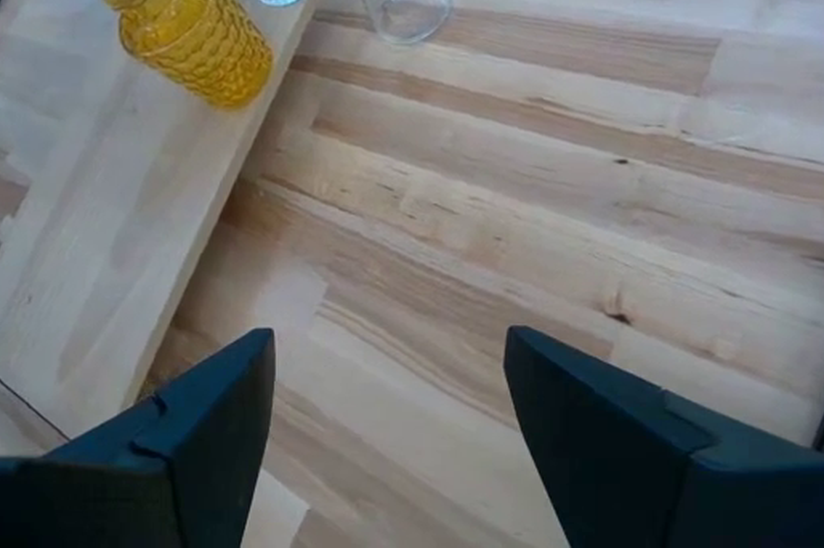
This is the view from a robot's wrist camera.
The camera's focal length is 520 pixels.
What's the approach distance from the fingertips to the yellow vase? Along where the gripper points, the separation between its tips and the yellow vase is 9.0 in.
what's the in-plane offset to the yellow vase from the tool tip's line To center the yellow vase on the tool axis, the gripper moves 4.0 in to the left and 2.9 in up.
